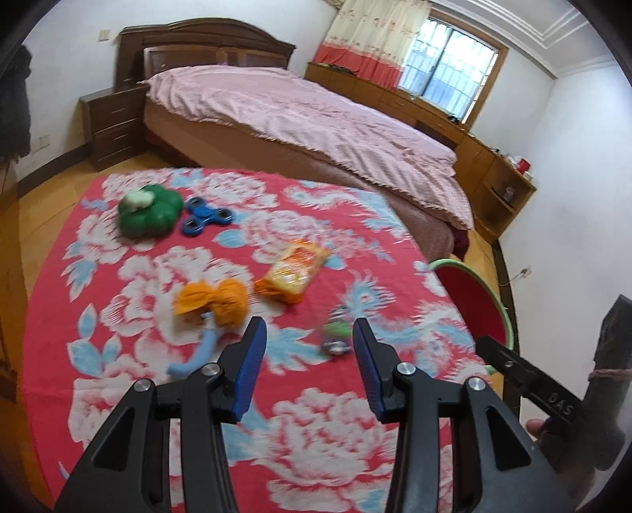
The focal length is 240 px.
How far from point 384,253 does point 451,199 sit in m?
0.587

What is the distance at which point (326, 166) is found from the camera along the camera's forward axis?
0.810 m

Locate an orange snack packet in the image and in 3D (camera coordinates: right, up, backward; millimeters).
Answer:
(291, 272), at (-23, -11, -247)

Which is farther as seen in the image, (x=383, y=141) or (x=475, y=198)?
(x=475, y=198)

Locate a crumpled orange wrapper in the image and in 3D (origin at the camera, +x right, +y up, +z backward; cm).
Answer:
(211, 302), at (-8.8, -3.5, -19.3)

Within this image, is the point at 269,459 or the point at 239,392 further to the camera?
the point at 269,459

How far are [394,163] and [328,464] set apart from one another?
895mm

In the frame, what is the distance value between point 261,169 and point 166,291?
809 mm

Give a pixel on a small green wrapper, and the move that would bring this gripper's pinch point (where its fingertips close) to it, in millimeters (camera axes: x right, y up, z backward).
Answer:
(336, 334), offset (22, -34, -90)

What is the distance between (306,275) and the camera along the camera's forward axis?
0.831 ft

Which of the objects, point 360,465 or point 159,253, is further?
point 159,253

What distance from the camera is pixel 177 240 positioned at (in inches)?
10.01

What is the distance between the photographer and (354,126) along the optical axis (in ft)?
3.836

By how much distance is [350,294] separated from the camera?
0.280 m

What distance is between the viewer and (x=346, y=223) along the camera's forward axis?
0.379 meters

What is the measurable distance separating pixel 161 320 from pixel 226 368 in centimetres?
15.4

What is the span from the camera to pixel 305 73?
2670 mm

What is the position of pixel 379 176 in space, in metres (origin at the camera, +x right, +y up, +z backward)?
(0.226, 0.292, -0.785)

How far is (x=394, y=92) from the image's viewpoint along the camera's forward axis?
2.367 m

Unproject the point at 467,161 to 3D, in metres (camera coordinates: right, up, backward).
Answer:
(1.796, 1.167, -2.255)
